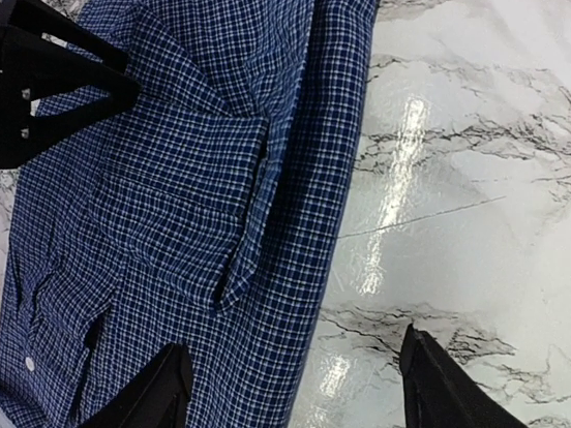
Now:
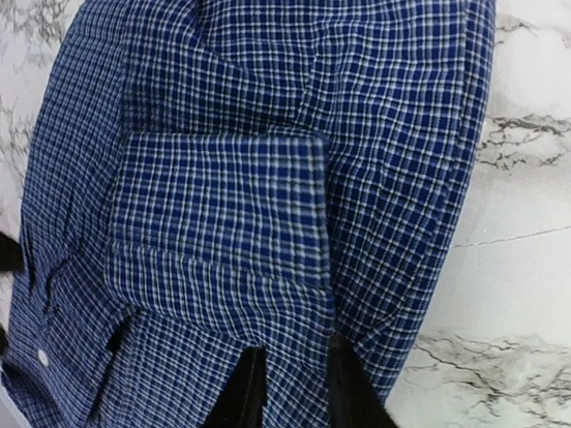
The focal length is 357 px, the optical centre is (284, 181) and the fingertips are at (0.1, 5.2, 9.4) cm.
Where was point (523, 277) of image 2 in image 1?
[406, 256]
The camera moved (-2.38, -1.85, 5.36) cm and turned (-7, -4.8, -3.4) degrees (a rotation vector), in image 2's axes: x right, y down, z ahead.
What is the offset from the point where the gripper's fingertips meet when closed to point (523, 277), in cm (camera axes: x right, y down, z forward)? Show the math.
In image 1: (406, 256)
Lens distortion: too large to triangulate
Depth by eye ≈ 12.5 cm
Right of the camera ≈ 10.2 cm
Down from the camera ≈ 4.1 cm
From the fingertips = (right, down, depth) - fingertips = (10.2, 4.1, 12.5) - (0.1, 5.2, 9.4) = (10.1, -1.1, 3.1) cm
Is that point where the fingertips would close? no
